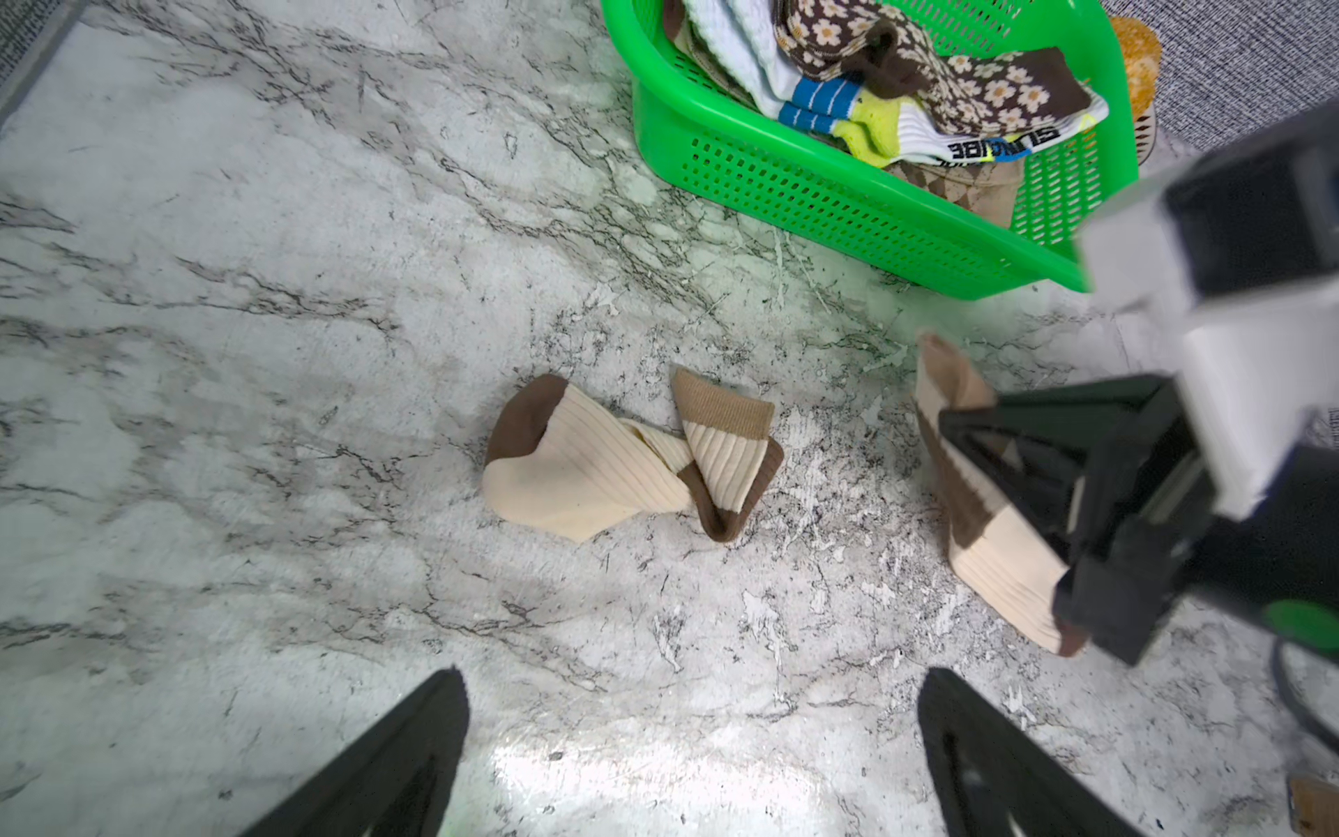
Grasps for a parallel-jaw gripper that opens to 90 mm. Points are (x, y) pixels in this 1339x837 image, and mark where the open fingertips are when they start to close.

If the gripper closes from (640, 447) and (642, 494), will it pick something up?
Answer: No

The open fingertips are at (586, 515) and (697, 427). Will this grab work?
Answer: No

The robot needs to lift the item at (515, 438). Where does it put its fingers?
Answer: [[640, 536], [642, 409]]

